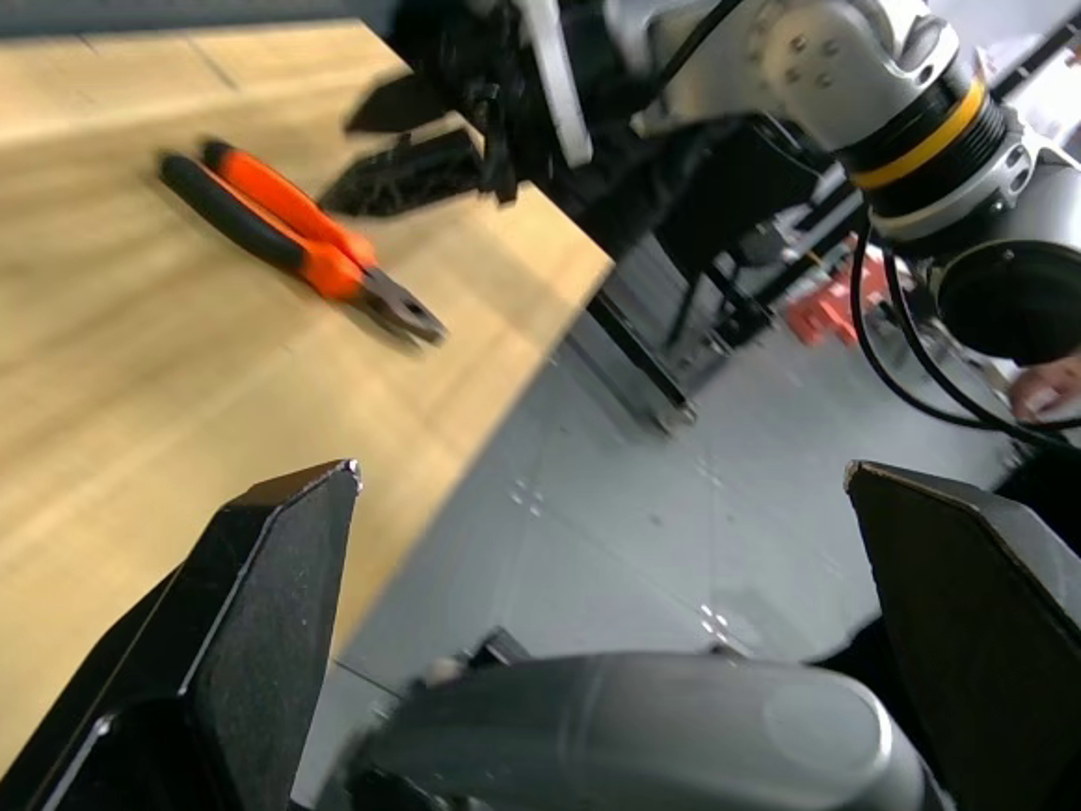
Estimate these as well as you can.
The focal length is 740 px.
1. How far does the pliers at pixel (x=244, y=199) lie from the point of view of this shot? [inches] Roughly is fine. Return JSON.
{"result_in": 15}
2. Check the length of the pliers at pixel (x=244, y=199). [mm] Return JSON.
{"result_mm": 145}
